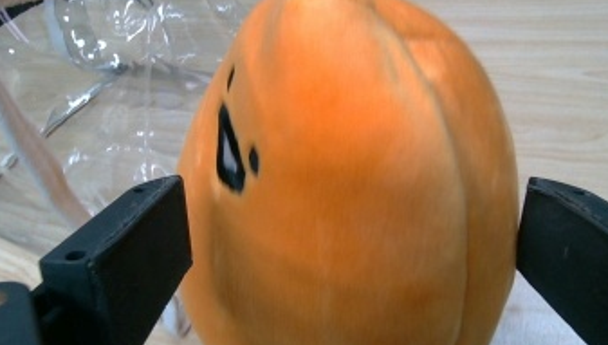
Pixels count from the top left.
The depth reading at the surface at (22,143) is 12.4 centimeters.
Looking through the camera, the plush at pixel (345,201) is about 7.1 centimeters away.
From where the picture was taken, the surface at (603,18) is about 28.7 centimeters away.
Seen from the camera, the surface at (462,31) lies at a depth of 31.8 centimeters.
